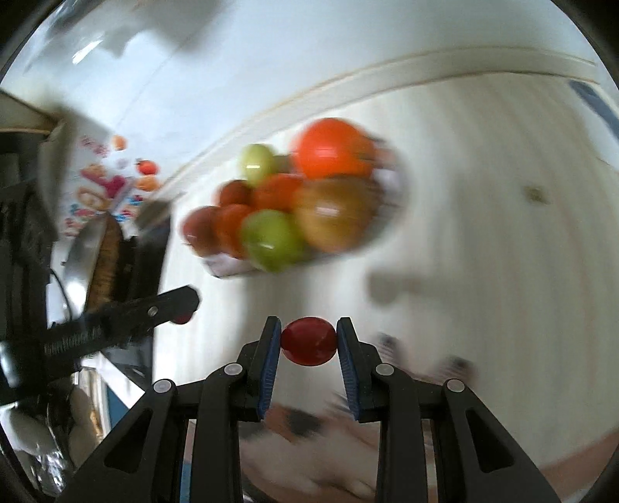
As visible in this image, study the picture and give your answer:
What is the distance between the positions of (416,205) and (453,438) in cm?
20.4

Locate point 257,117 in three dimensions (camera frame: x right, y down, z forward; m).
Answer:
(-0.082, -0.240, 0.336)

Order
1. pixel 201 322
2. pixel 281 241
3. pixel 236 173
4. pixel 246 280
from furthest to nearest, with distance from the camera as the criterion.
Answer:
1. pixel 236 173
2. pixel 201 322
3. pixel 246 280
4. pixel 281 241

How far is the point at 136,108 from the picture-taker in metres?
0.264

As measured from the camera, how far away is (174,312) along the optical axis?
0.143m

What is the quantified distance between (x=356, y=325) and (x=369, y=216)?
9.9 cm

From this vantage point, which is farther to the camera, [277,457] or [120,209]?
[120,209]

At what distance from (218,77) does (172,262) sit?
0.347 m

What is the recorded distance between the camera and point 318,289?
0.238m

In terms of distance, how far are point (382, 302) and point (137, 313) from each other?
189mm

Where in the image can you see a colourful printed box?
(101, 190)

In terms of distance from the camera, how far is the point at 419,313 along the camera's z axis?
0.181 m

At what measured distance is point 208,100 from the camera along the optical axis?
0.291 metres

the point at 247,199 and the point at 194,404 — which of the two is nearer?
the point at 194,404

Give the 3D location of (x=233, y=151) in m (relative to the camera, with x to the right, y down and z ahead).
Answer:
(-0.138, -0.207, 0.393)

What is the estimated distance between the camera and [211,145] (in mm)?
388

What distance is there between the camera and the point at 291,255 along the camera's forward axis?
0.197 metres

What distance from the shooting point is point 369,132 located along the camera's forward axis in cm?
26.3
